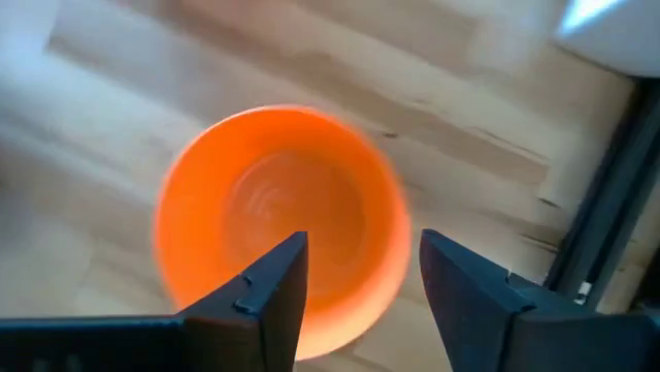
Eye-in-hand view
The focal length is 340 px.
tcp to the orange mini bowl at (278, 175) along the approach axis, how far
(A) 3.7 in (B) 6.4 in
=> A
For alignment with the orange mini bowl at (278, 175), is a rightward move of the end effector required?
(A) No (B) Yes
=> A
